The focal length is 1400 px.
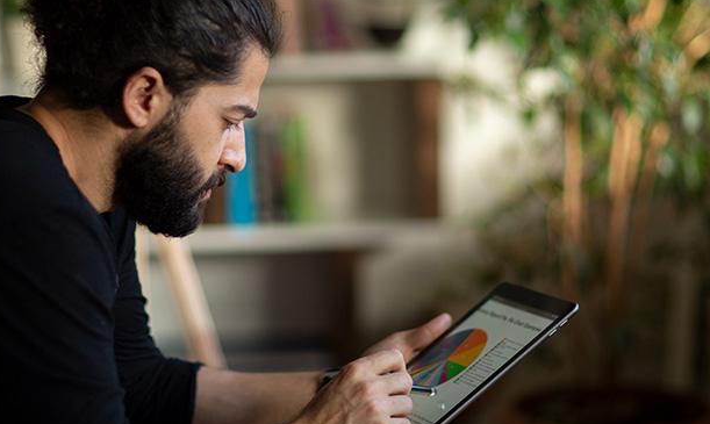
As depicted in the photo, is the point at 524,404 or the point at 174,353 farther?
the point at 174,353

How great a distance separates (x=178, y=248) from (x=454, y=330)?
1155mm

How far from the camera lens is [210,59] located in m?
1.30

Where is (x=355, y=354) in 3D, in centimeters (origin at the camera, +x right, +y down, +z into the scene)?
(0, 31, 304)

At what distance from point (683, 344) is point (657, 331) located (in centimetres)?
15

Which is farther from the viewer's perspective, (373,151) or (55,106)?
(373,151)

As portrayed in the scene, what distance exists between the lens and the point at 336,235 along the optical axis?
2934 millimetres

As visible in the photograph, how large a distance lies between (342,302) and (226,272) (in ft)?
0.99

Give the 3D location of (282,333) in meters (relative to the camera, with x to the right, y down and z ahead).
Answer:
(-0.16, 0.28, 3.19)

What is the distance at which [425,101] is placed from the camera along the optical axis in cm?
294

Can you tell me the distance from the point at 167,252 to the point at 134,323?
0.98 m

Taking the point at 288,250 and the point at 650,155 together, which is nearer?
the point at 650,155

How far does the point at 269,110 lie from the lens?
120 inches

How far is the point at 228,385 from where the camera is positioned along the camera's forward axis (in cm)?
164

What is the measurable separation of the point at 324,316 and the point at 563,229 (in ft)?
2.66

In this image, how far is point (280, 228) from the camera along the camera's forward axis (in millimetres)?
2945

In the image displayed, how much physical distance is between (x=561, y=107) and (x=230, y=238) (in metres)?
0.79

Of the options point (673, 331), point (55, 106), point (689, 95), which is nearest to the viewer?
point (55, 106)

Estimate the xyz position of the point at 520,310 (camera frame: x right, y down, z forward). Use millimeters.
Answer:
(175, 105, 1496)

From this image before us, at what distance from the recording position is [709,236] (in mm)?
2491

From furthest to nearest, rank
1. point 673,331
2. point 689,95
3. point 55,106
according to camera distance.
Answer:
point 673,331, point 689,95, point 55,106

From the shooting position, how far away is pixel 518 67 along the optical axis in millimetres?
2835

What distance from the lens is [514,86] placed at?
284 cm
